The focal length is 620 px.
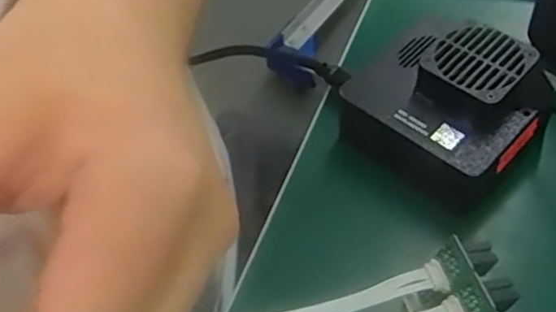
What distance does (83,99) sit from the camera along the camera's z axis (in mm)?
159

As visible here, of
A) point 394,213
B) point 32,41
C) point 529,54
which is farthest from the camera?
point 394,213

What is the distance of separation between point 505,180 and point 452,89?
0.055 metres

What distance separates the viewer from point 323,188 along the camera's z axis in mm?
300

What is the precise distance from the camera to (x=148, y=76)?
17.8 centimetres

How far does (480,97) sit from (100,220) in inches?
6.69

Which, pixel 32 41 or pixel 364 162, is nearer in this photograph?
pixel 32 41

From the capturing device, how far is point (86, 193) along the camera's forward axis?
5.80 inches

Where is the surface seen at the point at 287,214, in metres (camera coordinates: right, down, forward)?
(0.005, 0.028, 0.298)

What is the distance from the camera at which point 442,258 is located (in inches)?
8.90

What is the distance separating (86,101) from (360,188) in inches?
6.46

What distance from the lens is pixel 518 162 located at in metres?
0.283

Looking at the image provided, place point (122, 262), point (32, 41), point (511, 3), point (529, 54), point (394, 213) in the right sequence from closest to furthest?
point (122, 262)
point (32, 41)
point (529, 54)
point (394, 213)
point (511, 3)

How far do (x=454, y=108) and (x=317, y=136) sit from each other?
0.074 meters

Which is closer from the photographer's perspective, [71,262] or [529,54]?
[71,262]

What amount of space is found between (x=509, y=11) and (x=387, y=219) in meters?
0.149

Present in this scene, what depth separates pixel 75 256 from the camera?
14.3 centimetres

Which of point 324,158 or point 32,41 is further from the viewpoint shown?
point 324,158

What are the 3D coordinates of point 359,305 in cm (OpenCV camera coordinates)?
(3.0, 5.5, 22.6)

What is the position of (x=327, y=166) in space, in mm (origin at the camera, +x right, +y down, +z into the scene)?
(25, 6, 303)

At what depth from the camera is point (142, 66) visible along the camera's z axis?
0.179 metres

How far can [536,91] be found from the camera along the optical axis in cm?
26.7

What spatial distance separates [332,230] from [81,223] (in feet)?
0.537
